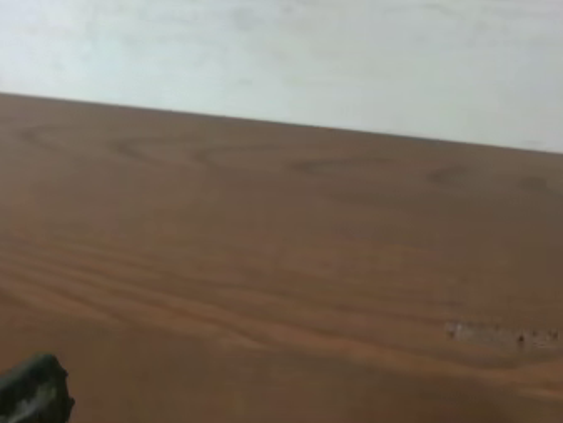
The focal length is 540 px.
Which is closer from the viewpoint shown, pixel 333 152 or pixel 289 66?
pixel 333 152

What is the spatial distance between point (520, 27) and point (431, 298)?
1.040ft

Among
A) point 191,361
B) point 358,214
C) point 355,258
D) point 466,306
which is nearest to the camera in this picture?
point 191,361

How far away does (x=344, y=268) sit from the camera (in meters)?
0.405

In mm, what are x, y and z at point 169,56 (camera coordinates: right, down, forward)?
(-129, -181, 645)

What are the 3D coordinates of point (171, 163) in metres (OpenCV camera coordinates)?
(-0.109, -0.049, 0.555)

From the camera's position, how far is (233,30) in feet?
1.995

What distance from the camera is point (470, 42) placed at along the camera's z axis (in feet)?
1.785

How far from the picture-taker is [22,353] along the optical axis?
13.39 inches

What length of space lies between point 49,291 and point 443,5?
44.2 centimetres

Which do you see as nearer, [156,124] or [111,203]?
[111,203]

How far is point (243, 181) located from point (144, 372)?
9.33 inches

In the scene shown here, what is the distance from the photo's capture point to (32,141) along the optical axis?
0.603m

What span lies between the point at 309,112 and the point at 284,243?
0.245m

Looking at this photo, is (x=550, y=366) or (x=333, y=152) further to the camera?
(x=333, y=152)

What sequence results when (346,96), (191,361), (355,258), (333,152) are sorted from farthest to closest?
(346,96) → (333,152) → (355,258) → (191,361)

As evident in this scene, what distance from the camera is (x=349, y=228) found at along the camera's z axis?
45.2cm

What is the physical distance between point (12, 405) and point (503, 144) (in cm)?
59.0

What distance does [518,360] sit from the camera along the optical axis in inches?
12.74

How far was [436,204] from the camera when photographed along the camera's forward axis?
0.483 metres

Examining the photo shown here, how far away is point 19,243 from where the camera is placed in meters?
0.439

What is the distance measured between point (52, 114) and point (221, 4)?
0.245 m

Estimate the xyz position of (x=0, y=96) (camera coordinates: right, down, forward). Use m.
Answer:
(-0.355, -0.147, 0.719)
